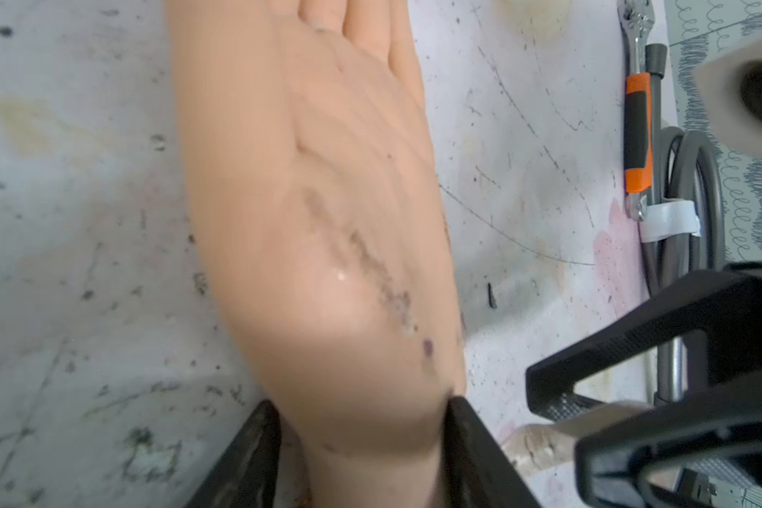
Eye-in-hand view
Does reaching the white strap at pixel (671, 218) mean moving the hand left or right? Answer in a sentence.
Relative to the gripper, the white strap at pixel (671, 218) is on the right.
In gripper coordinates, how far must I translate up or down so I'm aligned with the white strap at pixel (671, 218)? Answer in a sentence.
The up/down offset of the white strap at pixel (671, 218) from the tool axis, in the gripper frame, is 4.1 centimetres down.
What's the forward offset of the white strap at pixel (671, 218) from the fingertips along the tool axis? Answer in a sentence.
The along-axis distance from the fingertips to the white strap at pixel (671, 218) works out to 19.0 centimetres.
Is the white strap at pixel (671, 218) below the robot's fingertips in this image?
No.
